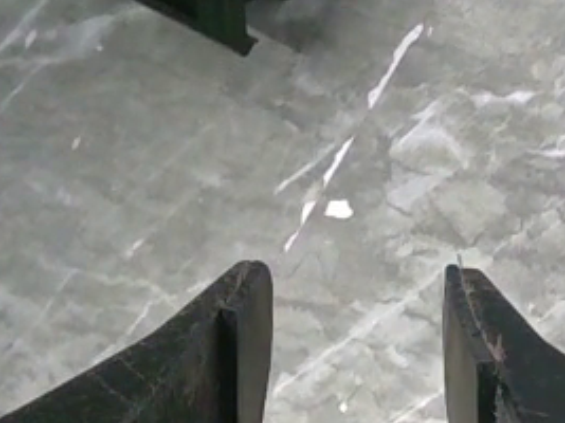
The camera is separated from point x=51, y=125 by 344 mm.
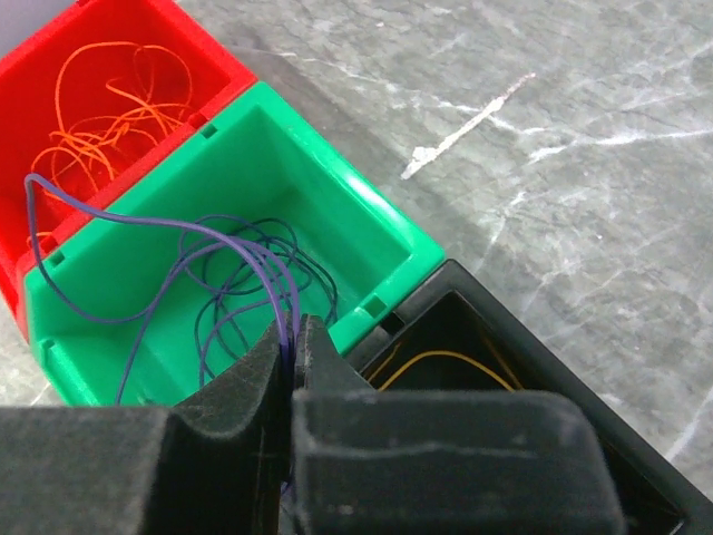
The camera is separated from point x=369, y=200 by 200 mm.
